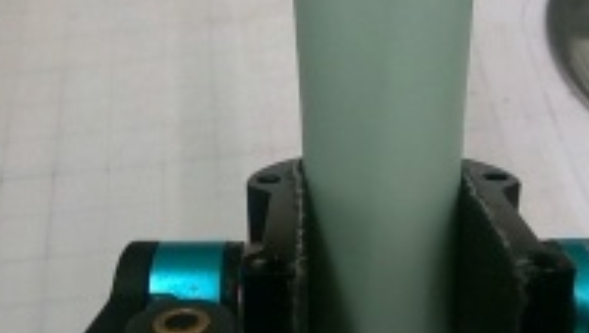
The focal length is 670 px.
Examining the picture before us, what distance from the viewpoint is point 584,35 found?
1.018ft

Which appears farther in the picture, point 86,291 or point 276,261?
point 86,291

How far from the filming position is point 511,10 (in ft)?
1.073

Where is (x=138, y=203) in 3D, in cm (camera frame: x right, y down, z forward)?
(-6.5, 1.6, 28.1)

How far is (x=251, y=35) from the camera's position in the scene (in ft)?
1.070

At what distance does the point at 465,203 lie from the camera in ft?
0.312

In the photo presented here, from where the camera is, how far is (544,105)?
29.7cm

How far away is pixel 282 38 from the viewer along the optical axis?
32.4 cm

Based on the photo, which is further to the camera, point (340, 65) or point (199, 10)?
point (199, 10)

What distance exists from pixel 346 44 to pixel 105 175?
0.726 ft

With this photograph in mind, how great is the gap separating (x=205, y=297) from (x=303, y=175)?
28mm

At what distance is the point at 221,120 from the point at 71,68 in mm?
81

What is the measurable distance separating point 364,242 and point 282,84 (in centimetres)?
22.3

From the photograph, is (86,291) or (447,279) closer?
(447,279)

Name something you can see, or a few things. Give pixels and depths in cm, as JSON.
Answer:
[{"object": "green handle", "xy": [386, 117], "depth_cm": 8.8}]

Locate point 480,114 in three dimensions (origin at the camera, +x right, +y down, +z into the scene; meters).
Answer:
(0.083, -0.023, 0.296)

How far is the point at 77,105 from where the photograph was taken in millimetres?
309

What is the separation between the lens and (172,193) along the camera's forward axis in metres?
0.282
